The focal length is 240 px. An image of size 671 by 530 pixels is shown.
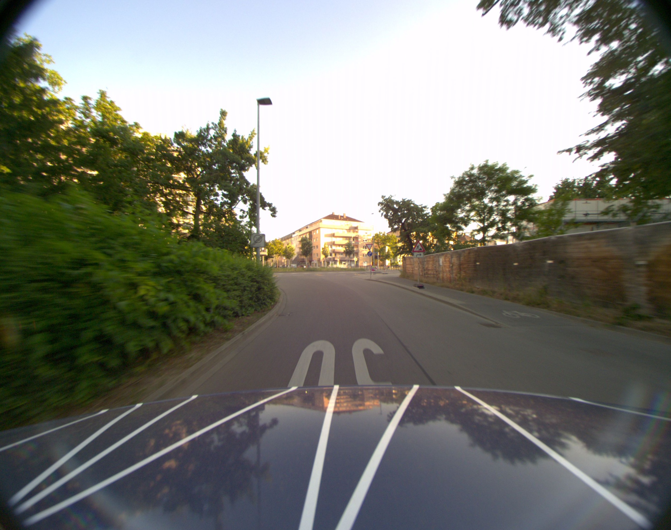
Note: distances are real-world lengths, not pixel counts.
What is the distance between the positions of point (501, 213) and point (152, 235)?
14.9 metres

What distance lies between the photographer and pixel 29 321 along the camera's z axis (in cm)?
212

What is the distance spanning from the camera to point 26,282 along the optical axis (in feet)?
6.88

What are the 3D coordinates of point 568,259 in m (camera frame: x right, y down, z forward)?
(7.05, -0.24, 7.15)

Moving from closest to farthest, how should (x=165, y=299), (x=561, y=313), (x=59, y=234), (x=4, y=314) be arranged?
(x=4, y=314) → (x=59, y=234) → (x=165, y=299) → (x=561, y=313)

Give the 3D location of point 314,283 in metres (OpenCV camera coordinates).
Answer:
(-1.92, 1.35, 20.02)

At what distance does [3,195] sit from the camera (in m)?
4.17

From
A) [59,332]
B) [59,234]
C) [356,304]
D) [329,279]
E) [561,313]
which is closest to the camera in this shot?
[59,332]

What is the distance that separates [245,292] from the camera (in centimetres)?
718

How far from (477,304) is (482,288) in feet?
8.91

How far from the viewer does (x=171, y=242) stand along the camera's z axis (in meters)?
4.06

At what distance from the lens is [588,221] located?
1035 inches

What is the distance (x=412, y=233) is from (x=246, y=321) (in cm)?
2024

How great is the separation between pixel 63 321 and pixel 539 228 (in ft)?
48.2

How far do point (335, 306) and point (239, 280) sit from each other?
4.11 meters

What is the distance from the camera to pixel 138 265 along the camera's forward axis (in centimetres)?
359

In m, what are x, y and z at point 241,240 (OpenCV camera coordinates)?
(-3.83, -1.10, 9.43)

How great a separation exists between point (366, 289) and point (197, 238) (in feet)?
32.5

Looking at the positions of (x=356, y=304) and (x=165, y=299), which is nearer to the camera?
(x=165, y=299)

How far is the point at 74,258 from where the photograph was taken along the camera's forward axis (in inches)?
119

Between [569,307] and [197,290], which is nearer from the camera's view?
[197,290]

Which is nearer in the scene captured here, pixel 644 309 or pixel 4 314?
pixel 4 314

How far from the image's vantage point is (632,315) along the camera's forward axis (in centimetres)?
555
